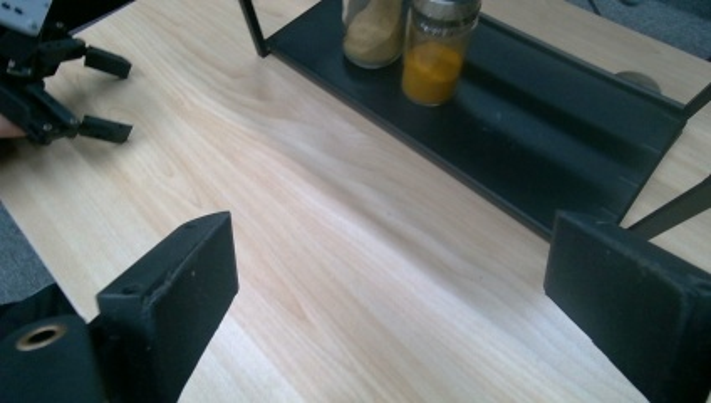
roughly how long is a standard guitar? a full-size acoustic guitar is about 1 metre long.
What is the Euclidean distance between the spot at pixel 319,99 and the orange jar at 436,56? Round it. About 13 cm.
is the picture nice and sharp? not really, it's a bit soft and grainy, though the main things are still easy to make out.
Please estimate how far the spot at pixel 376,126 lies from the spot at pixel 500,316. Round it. About 21 cm.
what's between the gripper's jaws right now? nothing, it's empty
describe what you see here a black gripper's open jaws over a light wood-look table, with a black rack holding two jars of powder and part of another robot gripper at the upper left.
